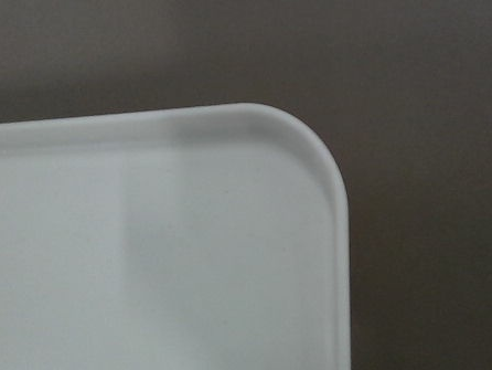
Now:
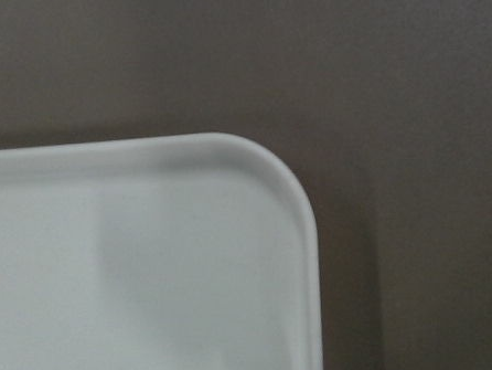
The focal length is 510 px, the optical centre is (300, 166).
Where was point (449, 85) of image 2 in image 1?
out of view
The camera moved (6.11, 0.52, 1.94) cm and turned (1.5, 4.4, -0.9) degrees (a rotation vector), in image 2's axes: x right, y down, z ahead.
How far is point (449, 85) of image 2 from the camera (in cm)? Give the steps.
Match in image 1: out of view, so can't triangulate
Depth by eye ≈ 16.2 cm
